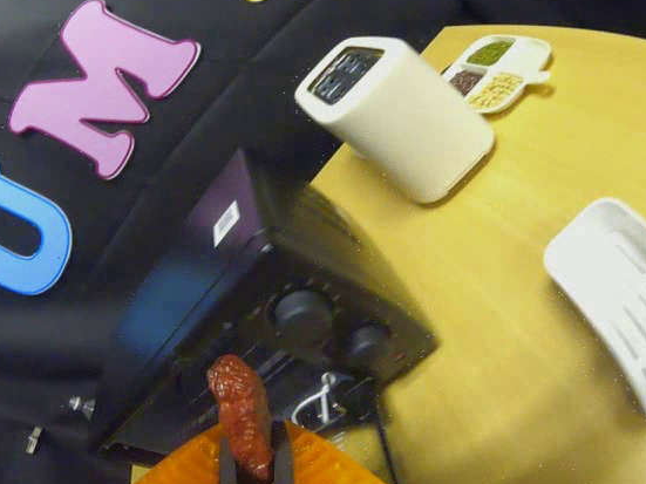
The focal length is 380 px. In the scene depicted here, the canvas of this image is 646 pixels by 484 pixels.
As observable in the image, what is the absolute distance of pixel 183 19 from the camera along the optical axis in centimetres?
60.8

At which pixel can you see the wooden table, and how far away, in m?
[543, 418], 0.199 m

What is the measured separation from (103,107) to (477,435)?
0.823 m

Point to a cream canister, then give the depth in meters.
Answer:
(396, 120), 0.317 meters

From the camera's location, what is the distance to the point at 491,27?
0.493 meters

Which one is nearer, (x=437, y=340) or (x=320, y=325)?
(x=320, y=325)

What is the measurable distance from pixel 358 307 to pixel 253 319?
0.068 metres

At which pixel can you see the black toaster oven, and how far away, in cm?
(250, 301), 22.1 cm

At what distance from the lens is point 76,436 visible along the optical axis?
0.767m

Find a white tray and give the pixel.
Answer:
(643, 307)

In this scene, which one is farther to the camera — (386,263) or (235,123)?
(235,123)

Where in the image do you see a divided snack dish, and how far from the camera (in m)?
[496, 73], 0.411 m

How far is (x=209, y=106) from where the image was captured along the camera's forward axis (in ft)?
2.288

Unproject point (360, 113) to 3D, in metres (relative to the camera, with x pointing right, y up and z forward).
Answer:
(0.036, 0.126, 0.312)

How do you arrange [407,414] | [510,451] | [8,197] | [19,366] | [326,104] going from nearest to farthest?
[510,451], [407,414], [326,104], [8,197], [19,366]

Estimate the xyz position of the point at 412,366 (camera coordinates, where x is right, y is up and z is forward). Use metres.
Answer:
(0.083, -0.123, 0.319)

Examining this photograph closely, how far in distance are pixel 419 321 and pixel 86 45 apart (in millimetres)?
800

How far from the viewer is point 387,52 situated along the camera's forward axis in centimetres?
30.8

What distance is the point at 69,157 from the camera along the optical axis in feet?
2.118

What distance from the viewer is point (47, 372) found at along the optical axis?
778 millimetres

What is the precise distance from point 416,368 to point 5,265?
894 mm

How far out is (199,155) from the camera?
731 millimetres
